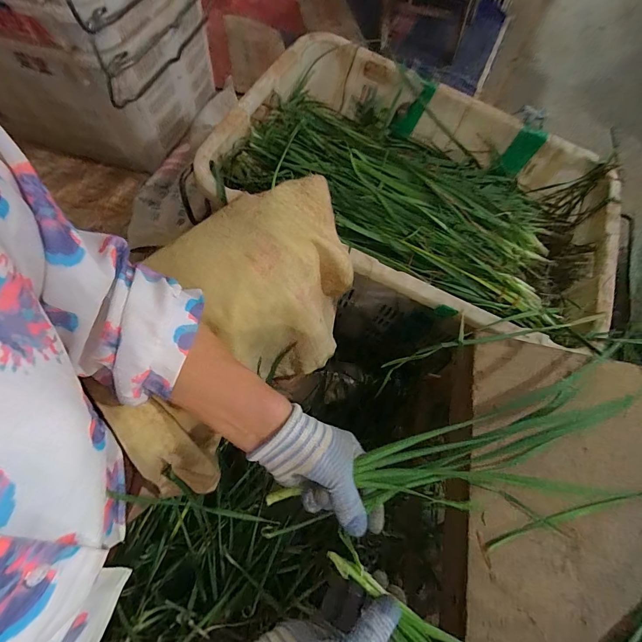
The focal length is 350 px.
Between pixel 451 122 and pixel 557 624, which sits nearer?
pixel 557 624

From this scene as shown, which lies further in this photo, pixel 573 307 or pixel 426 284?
pixel 573 307

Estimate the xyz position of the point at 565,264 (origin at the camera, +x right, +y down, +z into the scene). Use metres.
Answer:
(0.465, -0.108, 0.668)

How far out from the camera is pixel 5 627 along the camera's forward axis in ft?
0.55

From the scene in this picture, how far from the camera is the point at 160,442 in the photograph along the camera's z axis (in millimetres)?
365

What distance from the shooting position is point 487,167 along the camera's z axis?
2.493 feet

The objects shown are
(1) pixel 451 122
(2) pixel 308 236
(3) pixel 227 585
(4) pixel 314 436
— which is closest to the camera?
(4) pixel 314 436

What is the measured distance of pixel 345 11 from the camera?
1474mm

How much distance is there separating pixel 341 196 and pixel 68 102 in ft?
2.64

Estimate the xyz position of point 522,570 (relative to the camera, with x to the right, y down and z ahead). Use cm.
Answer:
(19.6, 24.2, 34.1)

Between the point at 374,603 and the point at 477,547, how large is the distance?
5.14 inches

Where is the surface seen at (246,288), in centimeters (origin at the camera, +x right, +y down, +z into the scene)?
(-7.7, -3.4, 36.1)

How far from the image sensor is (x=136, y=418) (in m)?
0.35

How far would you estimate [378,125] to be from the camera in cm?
79.9

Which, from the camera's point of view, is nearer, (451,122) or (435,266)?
(435,266)

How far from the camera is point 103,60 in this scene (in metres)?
0.72

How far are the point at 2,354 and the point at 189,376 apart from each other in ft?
0.51

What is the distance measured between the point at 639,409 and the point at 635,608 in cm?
20.4

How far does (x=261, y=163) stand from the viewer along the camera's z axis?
569mm

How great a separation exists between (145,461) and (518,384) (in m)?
0.43

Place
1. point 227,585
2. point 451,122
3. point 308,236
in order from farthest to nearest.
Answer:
point 451,122 → point 227,585 → point 308,236

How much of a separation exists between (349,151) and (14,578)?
625 mm

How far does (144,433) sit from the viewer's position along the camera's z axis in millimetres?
356
